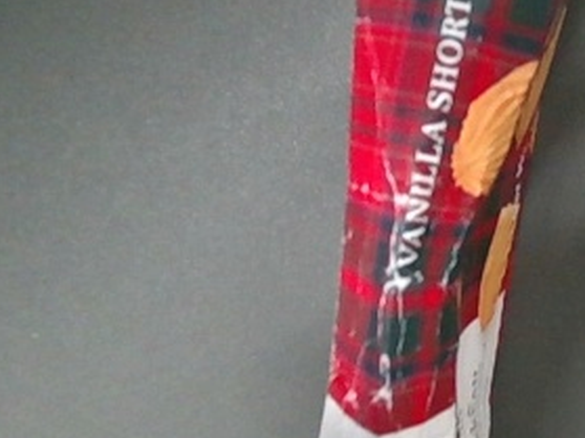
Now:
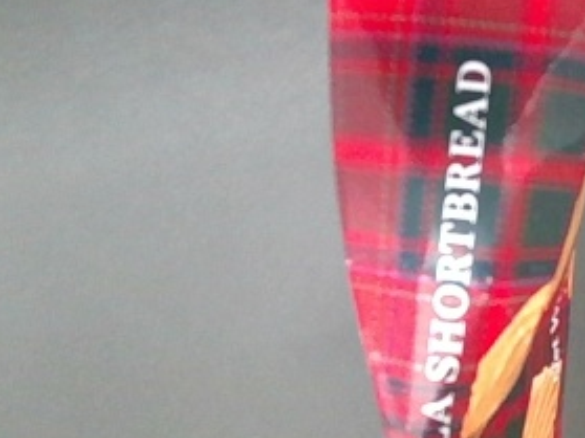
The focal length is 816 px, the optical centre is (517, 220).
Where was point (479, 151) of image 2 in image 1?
moved
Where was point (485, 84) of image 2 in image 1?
moved
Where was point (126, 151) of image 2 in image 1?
out of view
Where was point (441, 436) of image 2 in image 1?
moved
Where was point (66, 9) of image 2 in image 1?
out of view
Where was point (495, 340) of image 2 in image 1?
moved
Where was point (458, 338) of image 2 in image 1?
moved
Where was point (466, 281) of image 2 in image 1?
moved
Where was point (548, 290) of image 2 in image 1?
moved
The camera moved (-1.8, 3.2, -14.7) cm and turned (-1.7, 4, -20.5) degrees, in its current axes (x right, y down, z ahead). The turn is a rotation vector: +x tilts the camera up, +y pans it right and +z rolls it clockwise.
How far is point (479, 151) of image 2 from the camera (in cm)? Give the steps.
Match in image 1: it moved, so can't triangulate
Depth by eye ≈ 10.3 cm
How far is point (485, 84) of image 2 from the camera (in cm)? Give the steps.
Match in image 1: it moved, so can't triangulate
Depth by eye ≈ 10.3 cm
